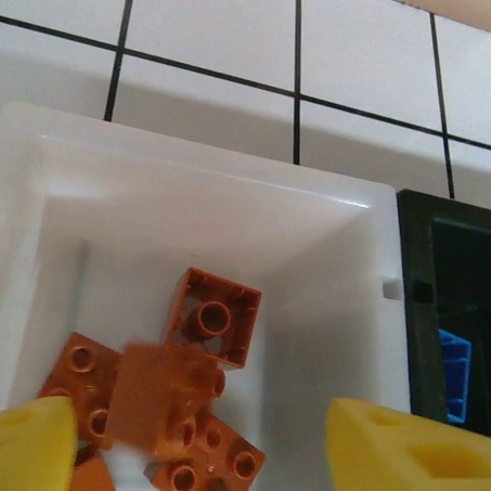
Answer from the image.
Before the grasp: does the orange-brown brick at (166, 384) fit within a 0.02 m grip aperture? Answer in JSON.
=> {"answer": false}
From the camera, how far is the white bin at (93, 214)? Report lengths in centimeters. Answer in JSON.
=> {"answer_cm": 15.2}
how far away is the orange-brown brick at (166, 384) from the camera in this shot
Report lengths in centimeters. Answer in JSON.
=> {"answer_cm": 14.6}
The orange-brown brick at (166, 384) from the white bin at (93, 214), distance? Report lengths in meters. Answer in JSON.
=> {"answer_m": 0.064}
